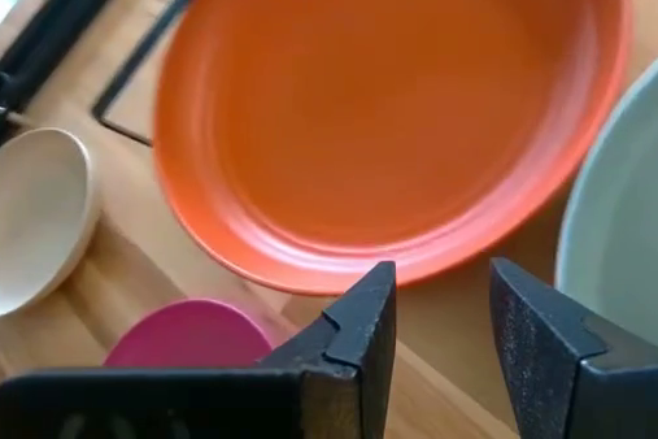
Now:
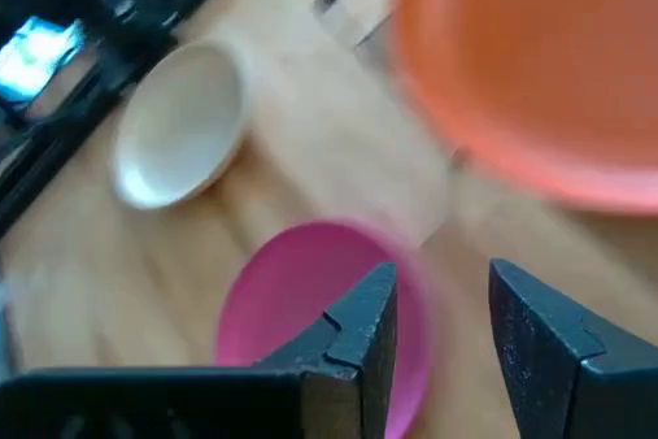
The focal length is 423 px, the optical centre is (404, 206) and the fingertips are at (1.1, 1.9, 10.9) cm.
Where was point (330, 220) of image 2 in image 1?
[195, 299]
